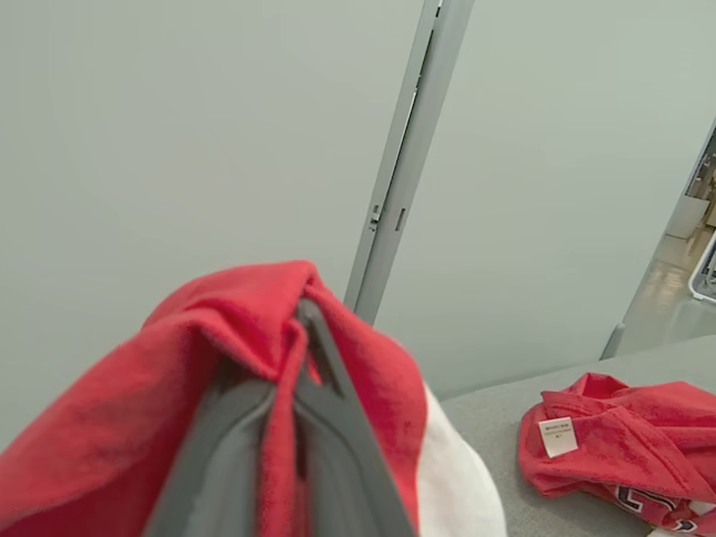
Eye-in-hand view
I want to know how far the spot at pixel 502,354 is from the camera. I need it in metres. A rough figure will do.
Somewhere near 1.19 metres.
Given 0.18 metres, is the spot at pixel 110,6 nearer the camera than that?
no
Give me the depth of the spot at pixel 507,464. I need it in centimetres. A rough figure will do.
That's 52 centimetres.
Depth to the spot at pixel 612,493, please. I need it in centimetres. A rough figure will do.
Looks like 48 centimetres.
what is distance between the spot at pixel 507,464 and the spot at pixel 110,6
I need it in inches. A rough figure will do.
21 inches or so.
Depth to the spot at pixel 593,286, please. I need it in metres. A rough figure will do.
The depth is 1.34 metres.
